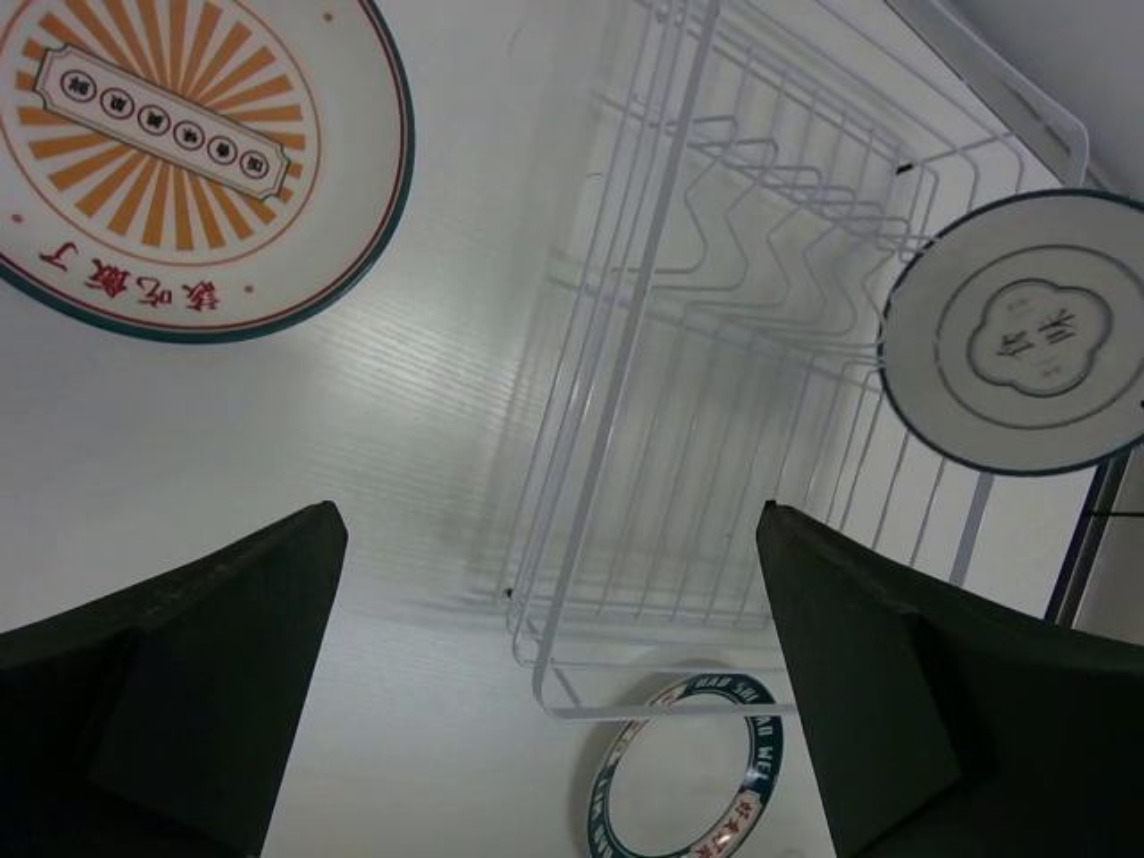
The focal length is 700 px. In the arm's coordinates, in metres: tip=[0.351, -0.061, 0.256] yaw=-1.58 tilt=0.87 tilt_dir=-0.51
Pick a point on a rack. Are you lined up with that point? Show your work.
Rack: pixel (783, 147)
Spot straight below the gripper: (328, 411)
Gap right in the image: about 0.305 m
Gap up in the image: about 0.165 m
Image right, in the arm's axes = (cos(yaw), sin(yaw)) = (cos(-1.58), sin(-1.58)) = (-0.009, -1.000)
Image up, in the arm's axes = (-sin(yaw), cos(yaw)) = (1.000, -0.009)
Move = gap right * image right + gap up * image up = 0.305 * (-0.009, -1.000) + 0.165 * (1.000, -0.009) = (0.162, -0.306) m
Goal = tip + move = (0.351, -0.061) + (0.162, -0.306) = (0.513, -0.367) m
Length of the move = sqrt(0.162^2 + (-0.306)^2) = 0.346 m
Lined up (within 0.02 m)? 0.346 >= 0.02, so no
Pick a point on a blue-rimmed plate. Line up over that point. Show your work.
Blue-rimmed plate: pixel (1014, 322)
Spot straight below the gripper: (328, 411)
Gap right in the image: about 0.353 m
Gap up in the image: about 0.044 m
Image right, in the arm's axes = (cos(yaw), sin(yaw)) = (cos(-1.58), sin(-1.58)) = (-0.009, -1.000)
Image up, in the arm's axes = (-sin(yaw), cos(yaw)) = (1.000, -0.009)
Move = gap right * image right + gap up * image up = 0.353 * (-0.009, -1.000) + 0.044 * (1.000, -0.009) = (0.041, -0.353) m
Goal = tip + move = (0.351, -0.061) + (0.041, -0.353) = (0.392, -0.414) m
Length of the move = sqrt(0.041^2 + (-0.353)^2) = 0.355 m
Lined up before the move (within 0.02 m)? 0.355 >= 0.02, so no
